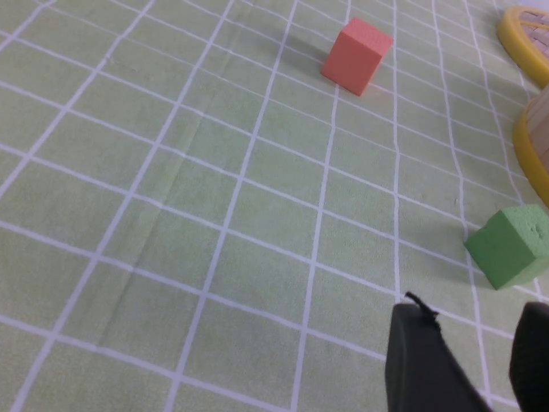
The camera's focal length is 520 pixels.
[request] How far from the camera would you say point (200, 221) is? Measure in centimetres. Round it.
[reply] 27 cm
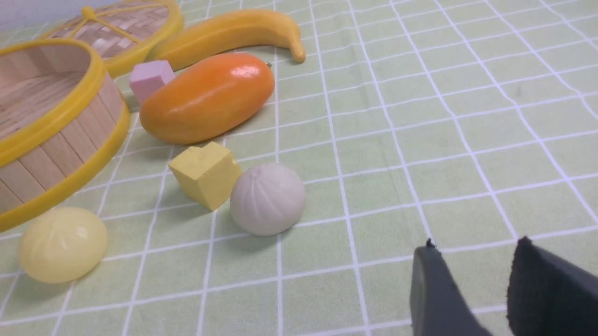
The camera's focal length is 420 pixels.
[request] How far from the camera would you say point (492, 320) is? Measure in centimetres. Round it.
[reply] 22 cm
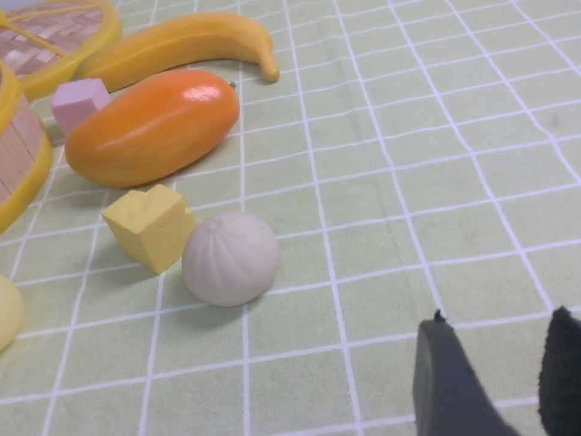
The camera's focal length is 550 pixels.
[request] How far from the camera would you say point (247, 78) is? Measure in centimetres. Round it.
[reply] 47 cm
